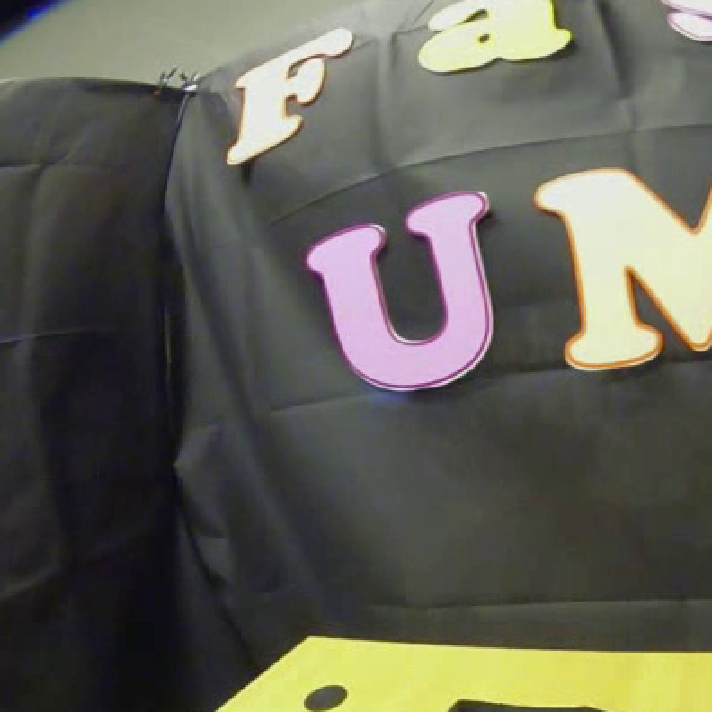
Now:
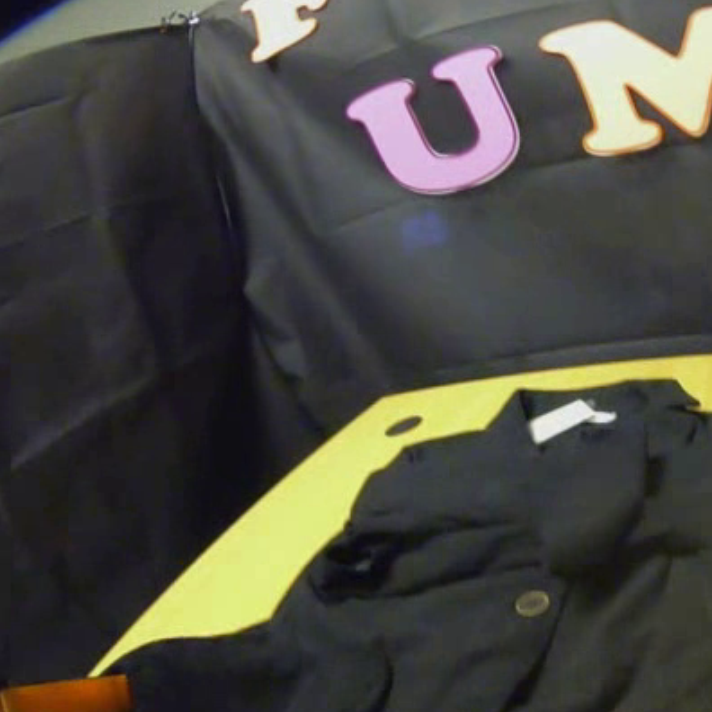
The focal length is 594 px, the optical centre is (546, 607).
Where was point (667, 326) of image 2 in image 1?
[633, 591]
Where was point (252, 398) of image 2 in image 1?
[172, 602]
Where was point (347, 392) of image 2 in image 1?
[278, 602]
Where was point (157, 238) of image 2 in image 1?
[88, 390]
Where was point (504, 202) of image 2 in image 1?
[466, 411]
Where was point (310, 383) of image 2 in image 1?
[237, 590]
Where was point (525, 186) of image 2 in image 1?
[493, 394]
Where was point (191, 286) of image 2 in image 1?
[117, 458]
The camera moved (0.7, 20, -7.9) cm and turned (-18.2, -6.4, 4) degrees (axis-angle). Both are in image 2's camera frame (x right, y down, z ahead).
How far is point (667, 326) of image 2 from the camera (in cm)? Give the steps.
Same point in image 1: (633, 591)
Lens distortion: too large to triangulate
Depth by eye ≈ 80.2 cm
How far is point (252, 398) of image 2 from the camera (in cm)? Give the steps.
Same point in image 1: (172, 602)
Lens distortion: too large to triangulate
Depth by eye ≈ 97.6 cm
